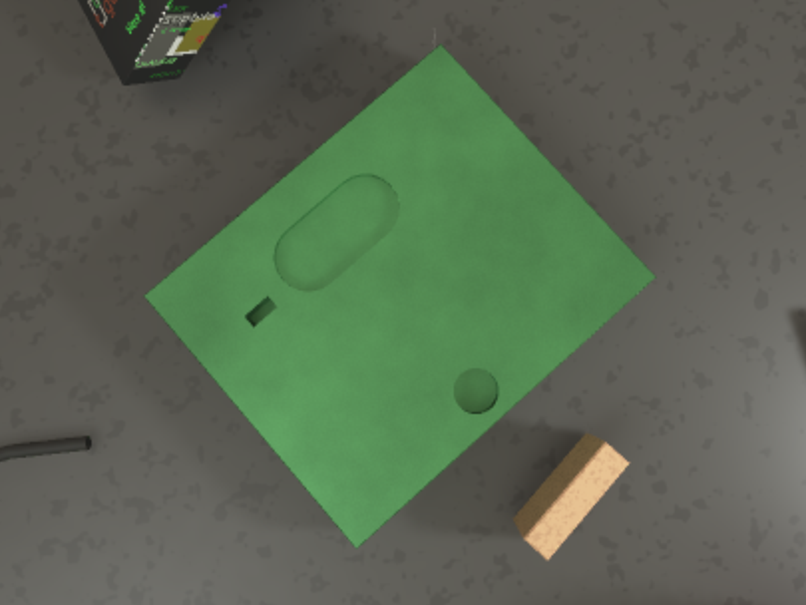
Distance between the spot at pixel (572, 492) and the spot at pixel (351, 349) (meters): 0.106
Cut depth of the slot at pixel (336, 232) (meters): 0.004
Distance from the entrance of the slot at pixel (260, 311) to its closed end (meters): 0.011
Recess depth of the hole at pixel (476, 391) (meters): 0.010
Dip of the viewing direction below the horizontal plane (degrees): 86
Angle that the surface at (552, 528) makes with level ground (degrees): 1
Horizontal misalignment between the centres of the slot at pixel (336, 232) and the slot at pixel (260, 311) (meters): 0.046
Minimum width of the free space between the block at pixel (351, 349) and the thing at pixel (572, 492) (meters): 0.034
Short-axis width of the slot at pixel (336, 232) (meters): 0.029
